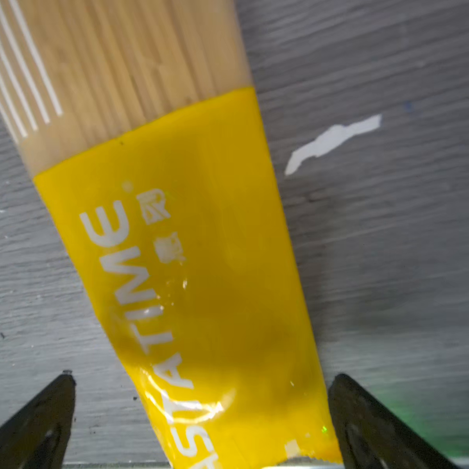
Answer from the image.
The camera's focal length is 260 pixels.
In this wrist-cam shot, is the yellow pastatime bag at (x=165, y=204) on the left or the right side of the fingers? Left
need the TCP aimed at the yellow pastatime bag, camera frame up or down? Up
How far should the end effector advance along its axis to be level with the yellow pastatime bag? No need to be exact. 1 centimetre
